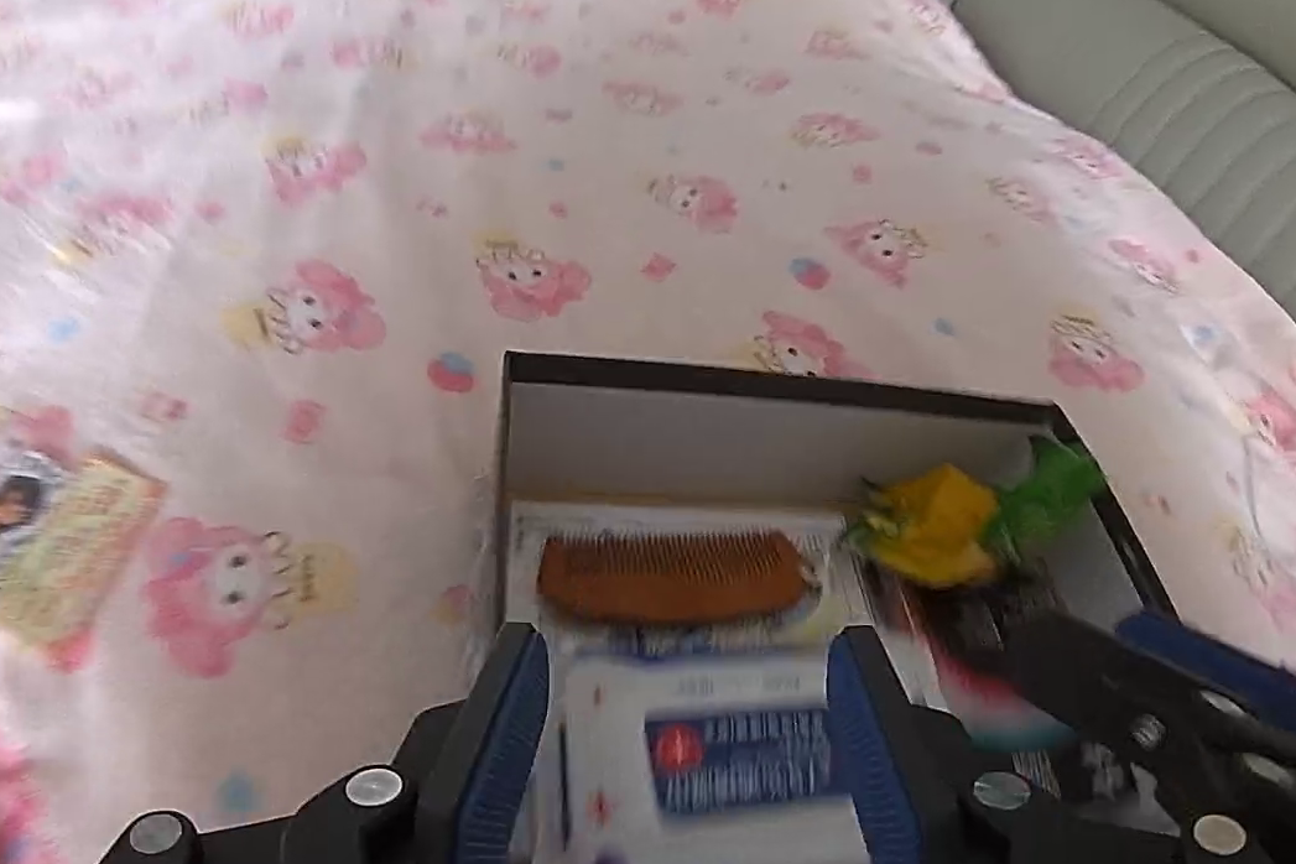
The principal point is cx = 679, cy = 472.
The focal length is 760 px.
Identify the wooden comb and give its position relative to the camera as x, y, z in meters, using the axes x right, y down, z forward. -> (-0.005, 0.057, 0.330)
